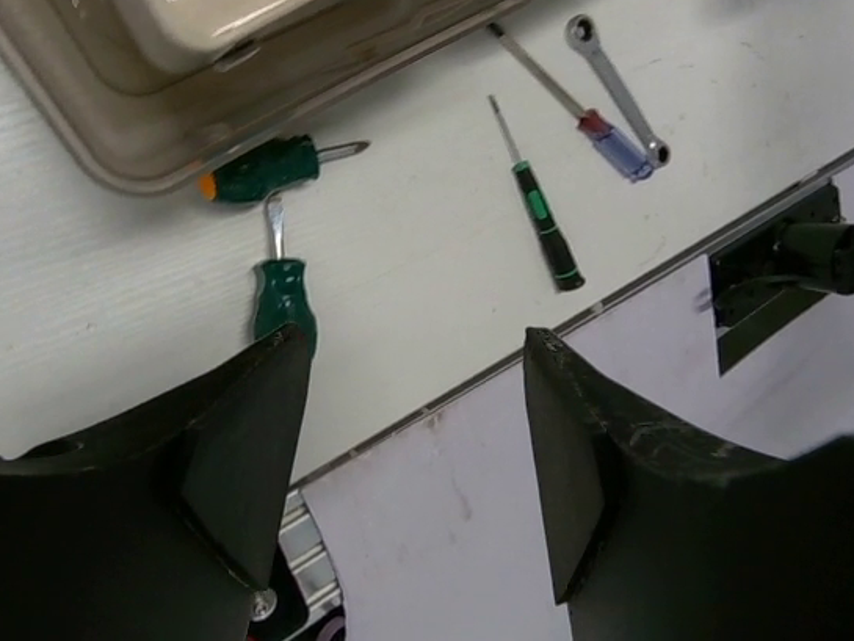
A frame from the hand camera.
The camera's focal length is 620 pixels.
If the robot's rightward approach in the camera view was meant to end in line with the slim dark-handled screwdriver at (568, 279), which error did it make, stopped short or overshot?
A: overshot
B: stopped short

B

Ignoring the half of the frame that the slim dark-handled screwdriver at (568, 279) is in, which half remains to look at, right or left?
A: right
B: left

B

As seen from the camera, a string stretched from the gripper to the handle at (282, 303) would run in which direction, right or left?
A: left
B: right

A

